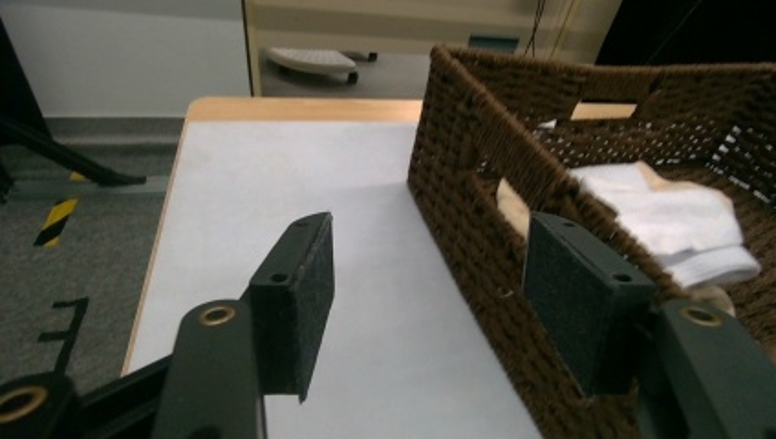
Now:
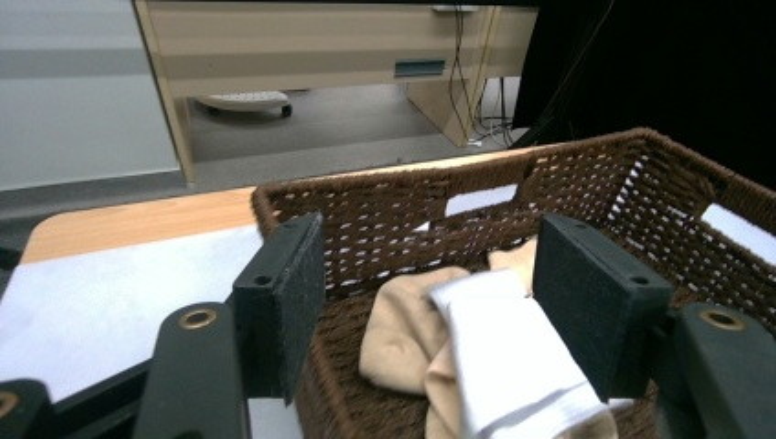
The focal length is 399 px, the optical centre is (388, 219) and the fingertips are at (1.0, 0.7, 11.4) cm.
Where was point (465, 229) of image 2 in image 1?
[586, 135]
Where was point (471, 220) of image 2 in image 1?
[592, 127]
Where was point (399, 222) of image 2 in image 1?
[533, 113]
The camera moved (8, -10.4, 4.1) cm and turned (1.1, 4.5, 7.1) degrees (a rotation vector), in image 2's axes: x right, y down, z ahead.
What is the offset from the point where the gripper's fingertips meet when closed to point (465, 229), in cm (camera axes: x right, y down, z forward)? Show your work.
Same point in image 1: (586, 135)
Lens distortion: small
Corrected for the turn = (586, 135) rotated by (-1.1, -4.5, -7.1) degrees = (537, 125)
Shift in y = 125 - 229 = -104 px
Pixels from centre = 125 - 219 = -94 px
Depth = (focal length × move down - pixels from centre × move ahead) / shift = (399 × (-10.4) - (-94) × 4.1) / (-104) = (-4149.6 - (-385.4)) / (-104) = -3764.2 / (-104) = 36.2 cm
Right of the camera = (x - centre x) × depth / focal length = (465 - 388) × 36.2 / 399 = 7.0 cm
Down from the camera = (y - centre y) × depth / focal length = (229 - 219) × 36.2 / 399 = 0.9 cm
Offset = (right, down, depth) - fingertips = (7.0, 0.9, 36.2) - (1.0, 0.7, 11.4) = (6.0, 0.2, 24.8) cm
Between the fingers? no
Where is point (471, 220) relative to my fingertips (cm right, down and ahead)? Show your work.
Same point in image 1: (592, 127)
Lens distortion: small
Corrected for the turn = (592, 127) rotated by (-1.1, -4.5, -7.1) degrees = (541, 116)
Shift in y = 116 - 220 = -104 px
Pixels from centre = 116 - 219 = -103 px
Depth = (focal length × move down - pixels from centre × move ahead) / shift = (399 × (-10.4) - (-103) × 4.1) / (-104) = (-4149.6 - (-422.3)) / (-104) = -3727.3 / (-104) = 35.8 cm
Right of the camera = (x - centre x) × depth / focal length = (471 - 388) × 35.8 / 399 = 7.4 cm
Down from the camera = (y - centre y) × depth / focal length = (220 - 219) × 35.8 / 399 = 0.1 cm
Offset = (right, down, depth) - fingertips = (7.4, 0.1, 35.8) - (1.0, 0.7, 11.4) = (6.4, -0.6, 24.4) cm
Between the fingers? no
